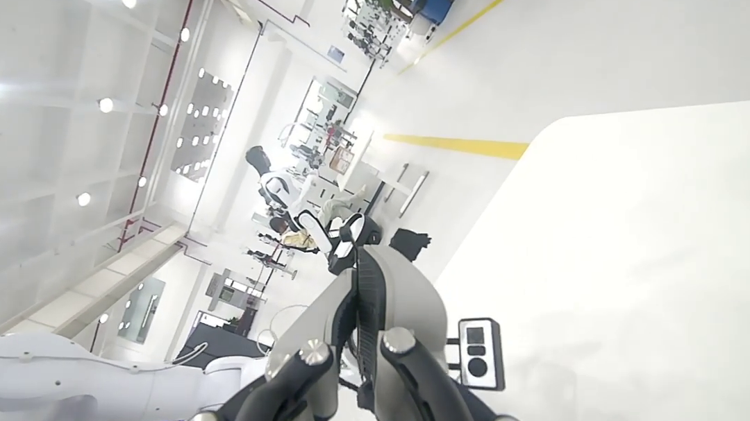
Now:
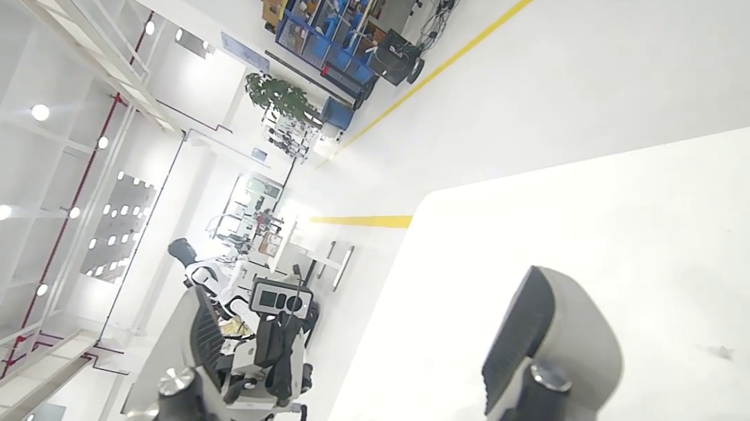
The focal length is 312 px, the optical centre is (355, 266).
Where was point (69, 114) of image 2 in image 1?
[154, 0]
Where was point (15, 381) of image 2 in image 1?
[128, 256]
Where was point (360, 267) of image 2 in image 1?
[433, 195]
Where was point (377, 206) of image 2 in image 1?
[462, 128]
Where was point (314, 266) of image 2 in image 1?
[382, 188]
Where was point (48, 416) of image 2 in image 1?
[153, 287]
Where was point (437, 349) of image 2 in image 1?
[532, 308]
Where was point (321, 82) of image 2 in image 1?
out of view
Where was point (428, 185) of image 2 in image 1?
[532, 105]
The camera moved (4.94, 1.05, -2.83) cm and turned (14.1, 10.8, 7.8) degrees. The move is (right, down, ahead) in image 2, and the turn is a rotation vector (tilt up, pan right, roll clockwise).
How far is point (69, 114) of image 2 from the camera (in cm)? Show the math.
Match in image 1: (154, 0)
Lens distortion: small
Corrected for the turn = (154, 0) rotated by (-14.1, -10.8, -7.8) degrees = (70, 115)
Disparity in x = 70 − 69 = 1 px, too small to triangulate
Estimated depth ≈ 525.7 cm
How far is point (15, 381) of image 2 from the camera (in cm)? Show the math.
Match in image 1: (128, 256)
Lens distortion: small
Corrected for the turn = (128, 256) rotated by (-14.1, -10.8, -7.8) degrees = (17, 383)
Disparity in x = 17 − 15 = 2 px, too small to triangulate
Estimated depth ≈ 497.9 cm
